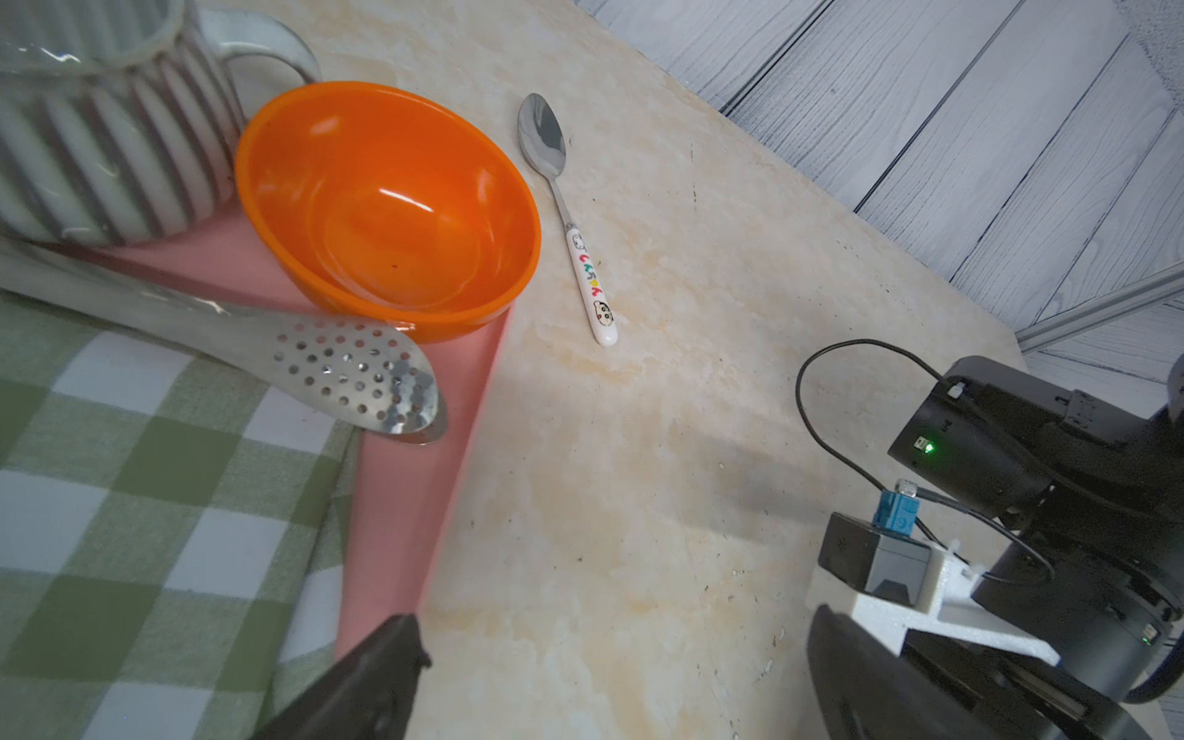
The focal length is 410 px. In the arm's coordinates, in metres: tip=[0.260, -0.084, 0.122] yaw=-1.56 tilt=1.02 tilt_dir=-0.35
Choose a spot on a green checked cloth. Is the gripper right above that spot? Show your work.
Green checked cloth: pixel (128, 480)
Going straight down, the gripper lands at: (480, 618)
Error right in the image ≈ -0.120 m
Error up in the image ≈ 0.038 m
Image right, in the arm's axes = (cos(yaw), sin(yaw)) = (cos(-1.56), sin(-1.56)) = (0.011, -1.000)
Image up, in the arm's axes = (-sin(yaw), cos(yaw)) = (1.000, 0.011)
Move = error right × image right + error up × image up = -0.120 × (0.011, -1.000) + 0.038 × (1.000, 0.011) = (0.037, 0.120) m
Goal = tip + move = (0.260, -0.084) + (0.037, 0.120) = (0.297, 0.036) m
Distance to move = √(0.037² + 0.120²) = 0.126 m
Lined up (within 0.02 m)? 0.126 ≥ 0.02, so no
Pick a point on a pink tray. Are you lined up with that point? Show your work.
Pink tray: pixel (409, 512)
Going straight down, the gripper lands at: (480, 618)
Error right in the image ≈ -0.037 m
Error up in the image ≈ 0.039 m
Image right, in the arm's axes = (cos(yaw), sin(yaw)) = (cos(-1.56), sin(-1.56)) = (0.011, -1.000)
Image up, in the arm's axes = (-sin(yaw), cos(yaw)) = (1.000, 0.011)
Move = error right × image right + error up × image up = -0.037 × (0.011, -1.000) + 0.039 × (1.000, 0.011) = (0.039, 0.037) m
Goal = tip + move = (0.260, -0.084) + (0.039, 0.037) = (0.299, -0.047) m
Distance to move = √(0.039² + 0.037²) = 0.054 m
Lined up (within 0.02 m)? 0.054 ≥ 0.02, so no
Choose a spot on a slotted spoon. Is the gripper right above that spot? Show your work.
Slotted spoon: pixel (358, 370)
Going straight down, the gripper lands at: (480, 618)
Error right in the image ≈ -0.065 m
Error up in the image ≈ 0.073 m
Image right, in the arm's axes = (cos(yaw), sin(yaw)) = (cos(-1.56), sin(-1.56)) = (0.011, -1.000)
Image up, in the arm's axes = (-sin(yaw), cos(yaw)) = (1.000, 0.011)
Move = error right × image right + error up × image up = -0.065 × (0.011, -1.000) + 0.073 × (1.000, 0.011) = (0.072, 0.066) m
Goal = tip + move = (0.260, -0.084) + (0.072, 0.066) = (0.332, -0.018) m
Distance to move = √(0.072² + 0.066²) = 0.098 m
Lined up (within 0.02 m)? 0.098 ≥ 0.02, so no
